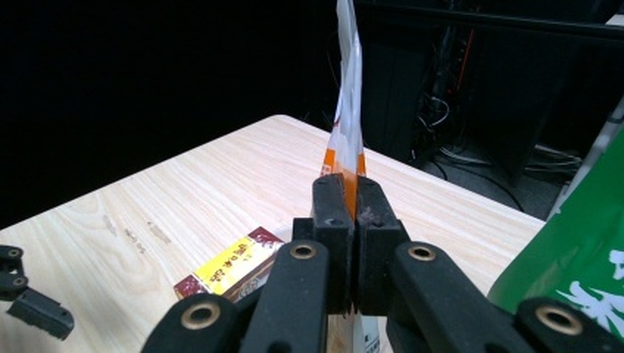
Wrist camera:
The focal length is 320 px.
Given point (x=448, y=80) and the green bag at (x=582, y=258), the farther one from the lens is point (x=448, y=80).
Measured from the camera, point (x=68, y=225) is 37.9 centimetres away.
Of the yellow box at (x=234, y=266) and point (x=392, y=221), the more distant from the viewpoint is the yellow box at (x=234, y=266).
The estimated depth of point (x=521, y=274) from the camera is 13.6 centimetres.
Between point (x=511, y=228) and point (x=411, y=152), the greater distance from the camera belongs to point (x=411, y=152).
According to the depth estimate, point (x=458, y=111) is 161.9 centimetres from the camera.
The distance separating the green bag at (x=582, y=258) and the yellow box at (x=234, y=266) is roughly 14.8 centimetres.
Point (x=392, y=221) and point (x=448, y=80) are 173.3 centimetres apart.
